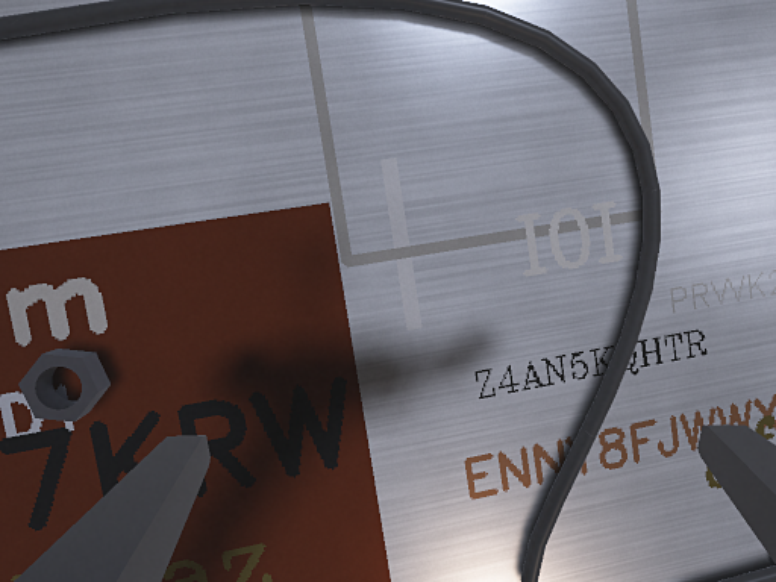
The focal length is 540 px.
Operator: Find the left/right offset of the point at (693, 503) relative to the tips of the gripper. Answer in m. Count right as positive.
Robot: 0.099
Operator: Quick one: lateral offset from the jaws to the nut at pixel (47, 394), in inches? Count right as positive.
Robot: -4.6
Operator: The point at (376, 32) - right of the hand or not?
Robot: no
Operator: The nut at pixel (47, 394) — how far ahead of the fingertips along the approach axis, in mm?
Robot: 44
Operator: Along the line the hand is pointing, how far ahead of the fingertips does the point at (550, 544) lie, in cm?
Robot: 5.0
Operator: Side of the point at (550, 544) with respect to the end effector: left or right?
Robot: right
